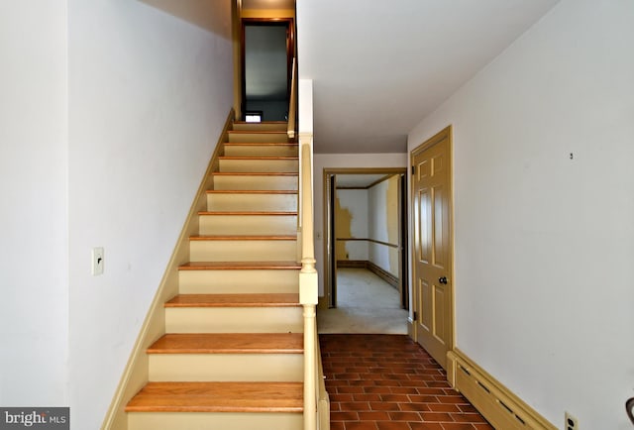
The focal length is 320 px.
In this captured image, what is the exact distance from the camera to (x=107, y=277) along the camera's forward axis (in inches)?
58.6

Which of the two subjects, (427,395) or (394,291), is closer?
(427,395)

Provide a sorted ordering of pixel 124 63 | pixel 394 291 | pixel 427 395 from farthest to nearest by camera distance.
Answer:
pixel 394 291 > pixel 427 395 > pixel 124 63

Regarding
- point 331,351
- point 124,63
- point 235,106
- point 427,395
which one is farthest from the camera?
point 235,106

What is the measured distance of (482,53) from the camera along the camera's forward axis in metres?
1.96

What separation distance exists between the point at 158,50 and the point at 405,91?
5.92ft

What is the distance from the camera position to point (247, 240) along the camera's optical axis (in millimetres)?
2521

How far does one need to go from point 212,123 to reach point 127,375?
238cm

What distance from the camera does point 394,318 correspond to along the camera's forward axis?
14.7ft

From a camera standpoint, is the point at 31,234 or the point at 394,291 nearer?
the point at 31,234

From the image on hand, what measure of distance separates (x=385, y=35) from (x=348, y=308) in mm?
4041

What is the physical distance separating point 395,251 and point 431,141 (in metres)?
3.92

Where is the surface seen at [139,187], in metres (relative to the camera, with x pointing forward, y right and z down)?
(1.78, -1.00, -0.15)

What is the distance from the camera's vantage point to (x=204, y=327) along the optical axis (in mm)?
2053

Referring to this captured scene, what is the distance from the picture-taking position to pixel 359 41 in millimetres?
1811

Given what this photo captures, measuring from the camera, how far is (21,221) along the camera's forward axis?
1.19m

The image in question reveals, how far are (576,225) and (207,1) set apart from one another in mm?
3514

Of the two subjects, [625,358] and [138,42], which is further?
[138,42]

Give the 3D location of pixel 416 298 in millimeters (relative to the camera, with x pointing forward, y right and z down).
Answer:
(3596, 1133, 953)

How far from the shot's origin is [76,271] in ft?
4.24

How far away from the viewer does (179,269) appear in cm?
225

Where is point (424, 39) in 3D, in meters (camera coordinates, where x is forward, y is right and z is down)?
(1.78, 0.61, -0.99)

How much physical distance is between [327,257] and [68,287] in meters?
3.83
